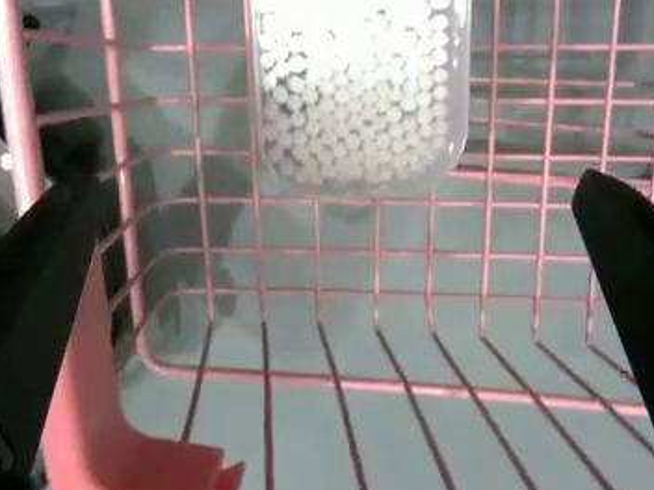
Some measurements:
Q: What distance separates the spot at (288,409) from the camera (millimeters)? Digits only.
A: 960
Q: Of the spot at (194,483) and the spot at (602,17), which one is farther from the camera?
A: spot at (602,17)
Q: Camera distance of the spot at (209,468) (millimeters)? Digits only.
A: 191
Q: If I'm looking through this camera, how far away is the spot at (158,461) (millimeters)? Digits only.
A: 189
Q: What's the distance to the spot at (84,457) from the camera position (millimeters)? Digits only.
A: 171
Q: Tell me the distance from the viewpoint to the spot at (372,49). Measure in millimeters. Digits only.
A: 180
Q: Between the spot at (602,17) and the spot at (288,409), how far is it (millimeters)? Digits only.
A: 702
